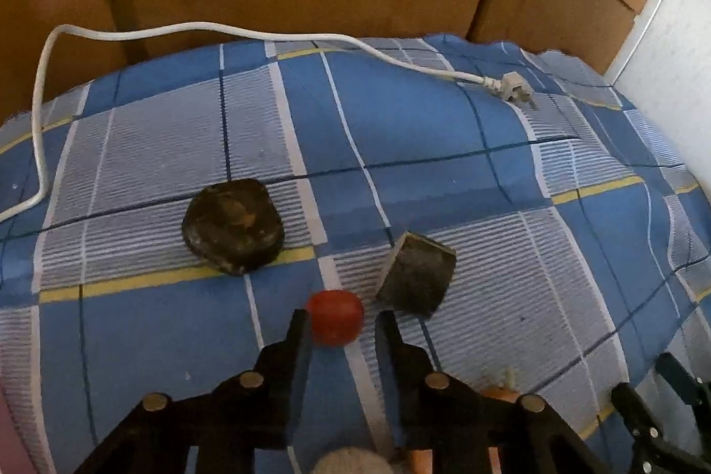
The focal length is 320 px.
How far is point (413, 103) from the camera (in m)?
0.205
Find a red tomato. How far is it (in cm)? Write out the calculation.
Pixel: (337, 312)
Edge pixels: (333, 290), (336, 346)
Span in pixels = sqrt((336 - 333)^2 + (346 - 290)^2) = 56 px
Real span ≈ 2.4 cm
Depth = focal length * real span / span in pixels = 320 * 2.4 / 56 = 13.7 cm
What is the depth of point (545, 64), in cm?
33.6
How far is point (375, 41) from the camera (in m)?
0.279
